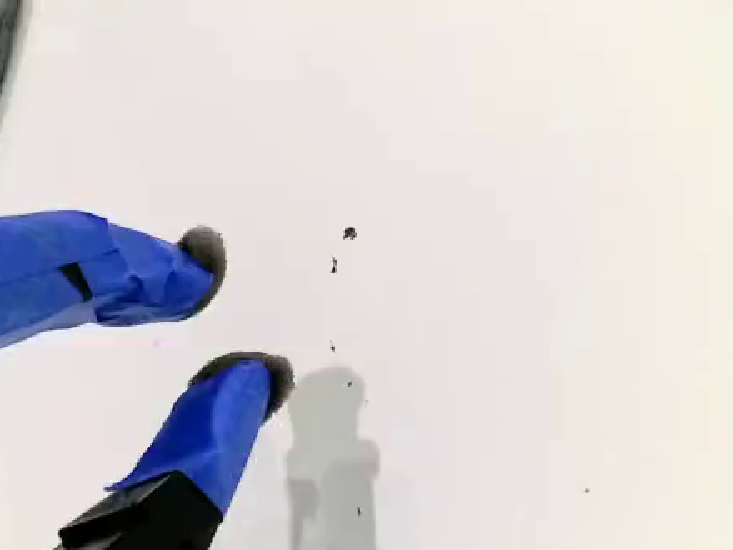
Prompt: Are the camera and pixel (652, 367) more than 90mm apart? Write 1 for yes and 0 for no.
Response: 1

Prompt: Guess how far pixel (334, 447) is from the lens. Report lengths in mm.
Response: 153mm.

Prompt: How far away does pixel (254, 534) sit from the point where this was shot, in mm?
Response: 157mm.

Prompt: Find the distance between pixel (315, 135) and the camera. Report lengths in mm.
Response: 189mm.

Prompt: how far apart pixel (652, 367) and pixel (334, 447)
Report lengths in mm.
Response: 63mm.

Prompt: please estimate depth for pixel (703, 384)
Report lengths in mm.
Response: 118mm.

